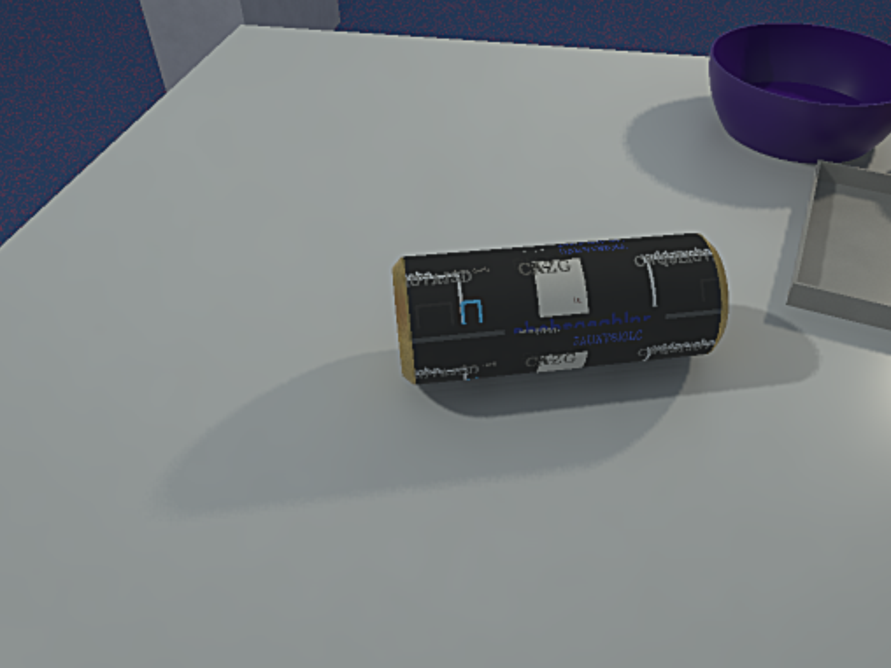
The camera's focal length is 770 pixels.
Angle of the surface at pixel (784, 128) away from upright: 16 degrees
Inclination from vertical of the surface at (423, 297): 60 degrees
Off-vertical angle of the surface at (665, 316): 23 degrees
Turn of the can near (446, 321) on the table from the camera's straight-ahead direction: 87 degrees
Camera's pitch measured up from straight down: 48 degrees
